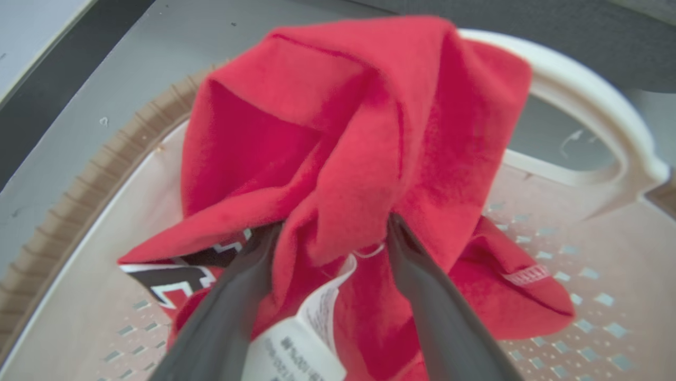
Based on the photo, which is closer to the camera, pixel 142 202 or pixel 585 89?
pixel 585 89

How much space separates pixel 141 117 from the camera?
8.3cm

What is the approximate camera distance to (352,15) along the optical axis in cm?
30.8

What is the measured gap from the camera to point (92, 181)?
7.8cm

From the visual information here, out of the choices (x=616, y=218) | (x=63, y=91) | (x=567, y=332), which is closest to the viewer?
(x=616, y=218)

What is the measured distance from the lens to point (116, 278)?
3.60 inches

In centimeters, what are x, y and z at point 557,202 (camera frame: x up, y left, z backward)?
(-0.7, -8.5, -9.6)

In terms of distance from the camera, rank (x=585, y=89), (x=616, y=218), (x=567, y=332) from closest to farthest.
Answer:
(x=585, y=89) → (x=616, y=218) → (x=567, y=332)

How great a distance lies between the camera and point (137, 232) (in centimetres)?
9.2

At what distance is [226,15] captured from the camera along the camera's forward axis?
311mm

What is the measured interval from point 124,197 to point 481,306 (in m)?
0.15

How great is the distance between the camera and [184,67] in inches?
11.16

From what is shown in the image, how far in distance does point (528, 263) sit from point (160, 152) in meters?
0.16

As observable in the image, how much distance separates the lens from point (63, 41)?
0.25 m

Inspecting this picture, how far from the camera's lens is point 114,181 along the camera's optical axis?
0.08 meters

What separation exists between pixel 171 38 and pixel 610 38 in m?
0.42

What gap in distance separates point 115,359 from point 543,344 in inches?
8.12

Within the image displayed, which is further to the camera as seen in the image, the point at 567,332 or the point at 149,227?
the point at 567,332

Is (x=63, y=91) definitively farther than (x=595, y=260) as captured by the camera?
Yes

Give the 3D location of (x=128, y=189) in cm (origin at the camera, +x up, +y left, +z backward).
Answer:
(-0.2, 7.0, -8.4)

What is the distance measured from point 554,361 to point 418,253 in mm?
119

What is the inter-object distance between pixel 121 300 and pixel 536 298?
17.1cm

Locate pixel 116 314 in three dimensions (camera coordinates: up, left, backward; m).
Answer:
(-0.051, 0.087, -0.097)
